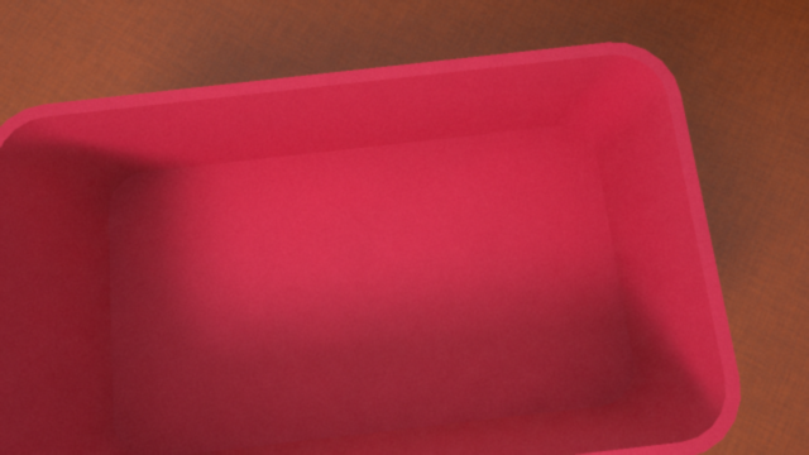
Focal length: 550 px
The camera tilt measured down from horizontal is 80 degrees.
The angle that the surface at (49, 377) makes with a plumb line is 0 degrees.
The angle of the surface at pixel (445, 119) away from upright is 0 degrees.
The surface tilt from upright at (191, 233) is 90 degrees.
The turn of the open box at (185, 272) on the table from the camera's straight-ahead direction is 87 degrees.
